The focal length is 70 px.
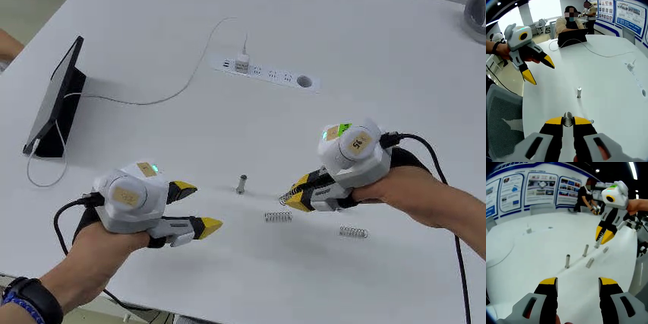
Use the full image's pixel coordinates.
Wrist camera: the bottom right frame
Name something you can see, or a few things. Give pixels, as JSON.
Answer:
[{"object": "small spring", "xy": [597, 243]}]

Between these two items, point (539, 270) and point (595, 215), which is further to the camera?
point (595, 215)

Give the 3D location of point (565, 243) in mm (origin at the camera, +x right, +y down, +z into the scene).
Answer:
(-6, 1, 376)

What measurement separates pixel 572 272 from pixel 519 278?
0.622ft

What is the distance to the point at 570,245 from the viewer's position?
1.195 feet

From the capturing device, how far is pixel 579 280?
0.20 metres

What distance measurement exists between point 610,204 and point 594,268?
0.768ft

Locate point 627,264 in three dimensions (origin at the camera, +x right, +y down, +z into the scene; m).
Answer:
(0.301, 0.112, 0.256)

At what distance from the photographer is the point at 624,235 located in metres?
0.62

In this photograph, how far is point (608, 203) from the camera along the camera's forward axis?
16.4 cm

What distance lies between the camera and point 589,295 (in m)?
0.16

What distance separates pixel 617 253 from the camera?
335 millimetres

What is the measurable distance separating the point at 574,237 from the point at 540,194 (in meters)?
1.99

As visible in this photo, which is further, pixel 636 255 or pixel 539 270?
pixel 636 255

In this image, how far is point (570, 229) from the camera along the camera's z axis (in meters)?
0.54

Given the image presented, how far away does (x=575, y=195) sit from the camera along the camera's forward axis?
229.1 centimetres

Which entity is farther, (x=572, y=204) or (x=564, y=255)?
(x=572, y=204)

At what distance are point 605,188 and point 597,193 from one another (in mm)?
423
